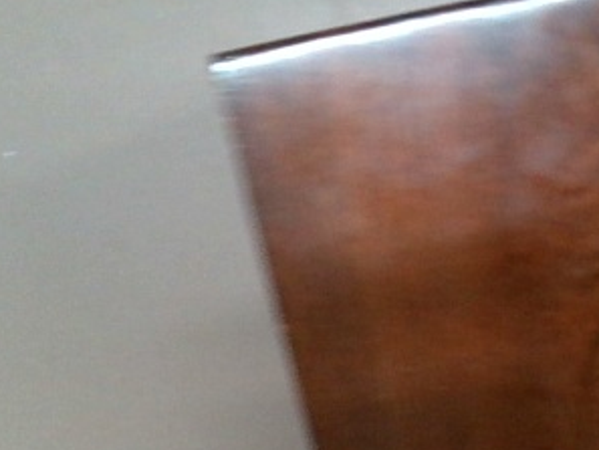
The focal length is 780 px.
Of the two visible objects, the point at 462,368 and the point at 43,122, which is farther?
the point at 43,122

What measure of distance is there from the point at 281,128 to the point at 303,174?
0.020m

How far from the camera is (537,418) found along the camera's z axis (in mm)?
322

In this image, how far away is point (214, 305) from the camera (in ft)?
1.812

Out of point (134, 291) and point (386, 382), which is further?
point (134, 291)

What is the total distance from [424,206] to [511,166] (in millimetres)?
38

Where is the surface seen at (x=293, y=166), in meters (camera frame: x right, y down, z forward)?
(-0.001, -0.023, 0.321)

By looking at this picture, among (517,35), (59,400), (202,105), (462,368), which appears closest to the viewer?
(517,35)

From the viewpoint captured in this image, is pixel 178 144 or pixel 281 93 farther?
pixel 178 144

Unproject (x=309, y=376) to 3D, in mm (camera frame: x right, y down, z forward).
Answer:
(5, 65, 333)

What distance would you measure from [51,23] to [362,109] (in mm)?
298

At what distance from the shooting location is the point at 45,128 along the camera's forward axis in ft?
1.805

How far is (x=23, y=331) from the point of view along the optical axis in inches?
22.61

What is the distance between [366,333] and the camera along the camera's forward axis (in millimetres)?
327

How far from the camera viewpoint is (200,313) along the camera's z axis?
1.818 feet

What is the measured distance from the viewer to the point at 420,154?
12.33 inches

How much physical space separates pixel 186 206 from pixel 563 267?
297 millimetres

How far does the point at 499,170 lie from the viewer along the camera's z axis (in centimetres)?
30.9

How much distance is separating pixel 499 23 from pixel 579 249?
0.094 m

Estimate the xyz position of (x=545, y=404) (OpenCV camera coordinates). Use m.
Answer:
(0.106, 0.077, 0.320)

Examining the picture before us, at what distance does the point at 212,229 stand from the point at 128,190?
6.0cm

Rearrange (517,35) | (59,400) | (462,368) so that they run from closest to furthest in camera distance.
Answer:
(517,35), (462,368), (59,400)

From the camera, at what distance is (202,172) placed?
1.771 ft
